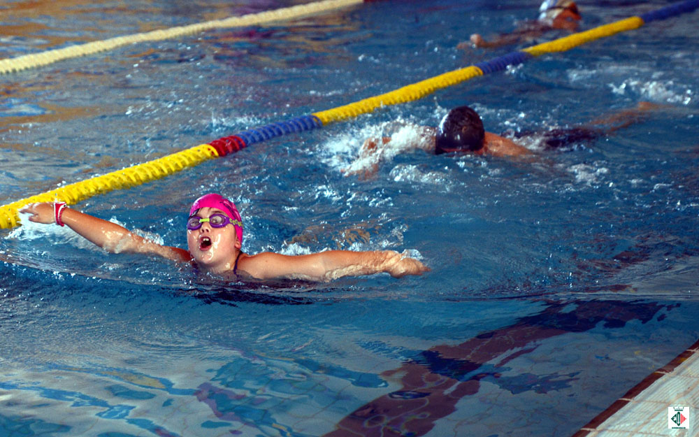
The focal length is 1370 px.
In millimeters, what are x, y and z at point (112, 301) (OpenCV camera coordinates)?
(-1022, 355, 5914)

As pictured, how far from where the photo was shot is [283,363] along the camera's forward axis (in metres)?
4.80

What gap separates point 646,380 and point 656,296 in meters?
1.25

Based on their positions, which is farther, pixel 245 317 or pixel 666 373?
pixel 245 317

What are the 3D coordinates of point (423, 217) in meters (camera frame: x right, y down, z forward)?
(0.42, -0.01, 7.75)

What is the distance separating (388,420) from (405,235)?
10.7 feet

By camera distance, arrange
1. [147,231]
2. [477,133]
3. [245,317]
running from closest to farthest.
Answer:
[245,317], [147,231], [477,133]

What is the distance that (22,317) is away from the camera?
220 inches

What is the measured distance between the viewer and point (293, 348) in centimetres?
506

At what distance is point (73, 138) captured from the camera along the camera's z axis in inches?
417

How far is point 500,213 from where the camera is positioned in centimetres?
766

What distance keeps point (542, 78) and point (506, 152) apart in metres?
4.95

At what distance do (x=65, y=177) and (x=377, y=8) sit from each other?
14196 millimetres

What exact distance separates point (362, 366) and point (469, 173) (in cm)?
438

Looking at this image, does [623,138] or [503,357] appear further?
[623,138]

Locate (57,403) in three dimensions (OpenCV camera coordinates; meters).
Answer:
(-0.90, 0.57, 4.24)

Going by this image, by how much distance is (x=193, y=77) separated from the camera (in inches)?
553

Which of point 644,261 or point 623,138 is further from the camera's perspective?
point 623,138

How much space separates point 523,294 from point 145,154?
4899 millimetres

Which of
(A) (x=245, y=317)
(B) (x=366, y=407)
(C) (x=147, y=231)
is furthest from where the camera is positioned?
(C) (x=147, y=231)

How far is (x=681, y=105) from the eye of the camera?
11.8 m

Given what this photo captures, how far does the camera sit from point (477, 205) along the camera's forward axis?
7.93m

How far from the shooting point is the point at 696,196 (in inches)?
307
